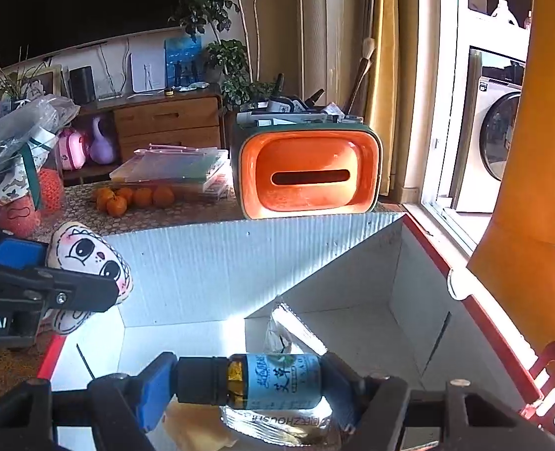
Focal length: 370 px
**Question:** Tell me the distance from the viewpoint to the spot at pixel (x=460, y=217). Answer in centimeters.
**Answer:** around 165.2 cm

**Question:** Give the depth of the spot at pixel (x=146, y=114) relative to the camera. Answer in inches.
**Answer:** around 64.9 in

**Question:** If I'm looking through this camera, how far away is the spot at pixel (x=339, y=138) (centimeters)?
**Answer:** around 45.5 cm

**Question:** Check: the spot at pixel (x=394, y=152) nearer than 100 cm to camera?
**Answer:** no

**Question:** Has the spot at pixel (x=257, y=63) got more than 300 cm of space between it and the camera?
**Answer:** no

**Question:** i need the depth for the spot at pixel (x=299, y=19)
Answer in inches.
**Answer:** around 63.0 in

